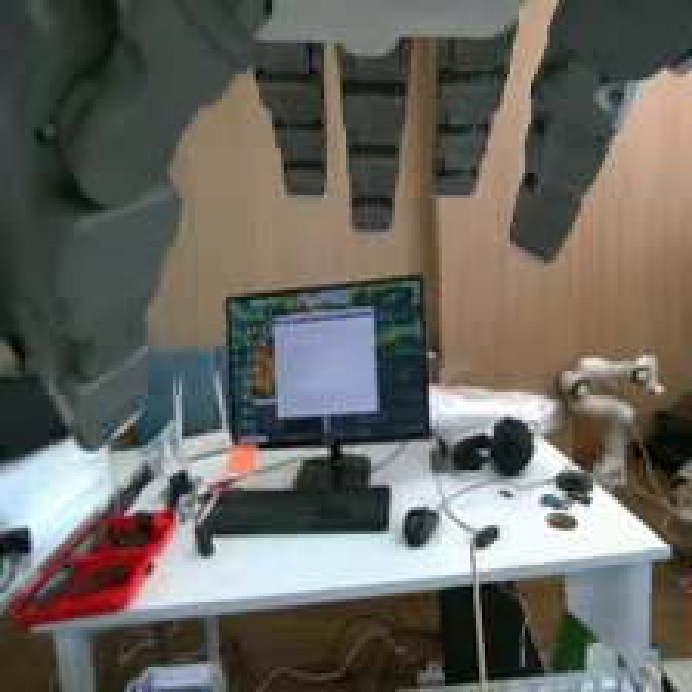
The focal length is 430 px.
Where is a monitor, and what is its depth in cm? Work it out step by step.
Pixel: (332, 366)
Edges: (231, 368), (425, 360)
Size in pixels = sqrt((425 - 231)**2 + (368 - 360)**2) = 194 px
True size ~ 54.0 cm
Distance from the camera = focal length * true size / size in pixels = 430 * 54.0 / 194 = 119.7 cm
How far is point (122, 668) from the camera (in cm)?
160.5
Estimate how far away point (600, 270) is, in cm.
281.4
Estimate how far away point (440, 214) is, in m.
2.623
